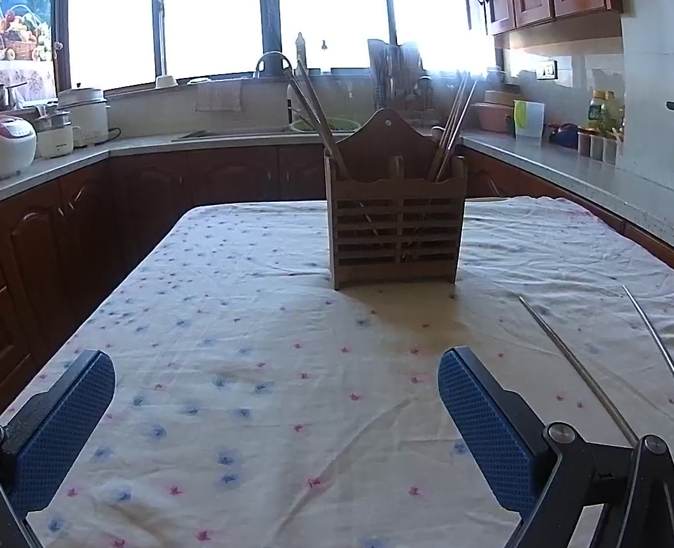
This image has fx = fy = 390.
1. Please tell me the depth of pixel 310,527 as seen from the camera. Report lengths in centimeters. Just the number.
17.4
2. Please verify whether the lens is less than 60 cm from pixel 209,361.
Yes
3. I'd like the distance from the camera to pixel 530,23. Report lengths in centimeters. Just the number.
113.5
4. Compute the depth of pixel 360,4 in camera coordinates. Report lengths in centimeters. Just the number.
178.6
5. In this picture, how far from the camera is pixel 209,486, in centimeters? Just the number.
19.3
